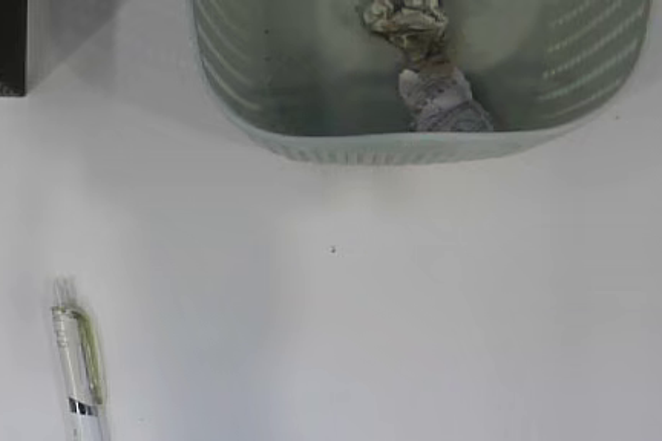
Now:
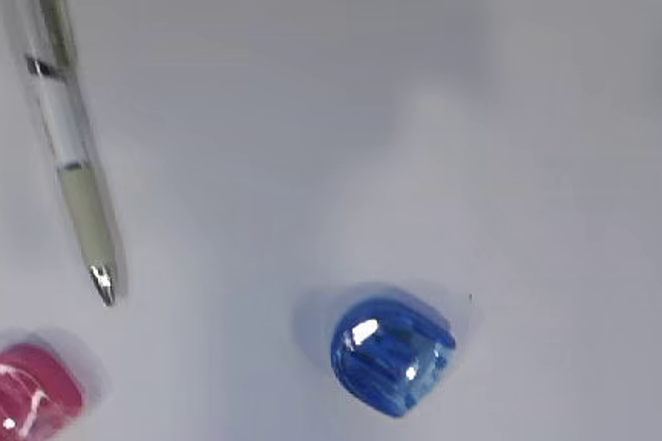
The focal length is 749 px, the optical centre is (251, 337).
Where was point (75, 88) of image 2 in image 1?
[104, 419]
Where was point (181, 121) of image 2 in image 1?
out of view
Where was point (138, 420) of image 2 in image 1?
out of view
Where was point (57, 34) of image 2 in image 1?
[95, 386]
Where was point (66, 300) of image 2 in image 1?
out of view
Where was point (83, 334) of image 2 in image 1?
out of view
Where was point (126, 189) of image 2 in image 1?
out of view
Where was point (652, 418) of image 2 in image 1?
out of view
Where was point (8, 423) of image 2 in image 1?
out of view
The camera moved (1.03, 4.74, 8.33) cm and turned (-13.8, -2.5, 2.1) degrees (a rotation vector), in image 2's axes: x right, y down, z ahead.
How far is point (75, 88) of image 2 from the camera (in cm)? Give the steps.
Match in image 1: (104, 419)
Lens distortion: small
Without the rotation = (104, 419) rotated by (13.8, 2.5, -2.1) degrees = (137, 243)
Disparity in y = 243 - 88 = 155 px
Pixels from centre = 243 - 337 = -94 px
Depth = (focal length * move down - pixels from centre * move ahead) / disparity = (749 * 4.74 - (-94) * 8.33) / 155 = (3550.26 - (-783.02)) / 155 = 4333.28 / 155 = 28.0 cm
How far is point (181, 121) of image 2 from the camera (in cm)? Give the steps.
Match in image 1: out of view, so can't triangulate
Estimated depth ≈ 27.2 cm
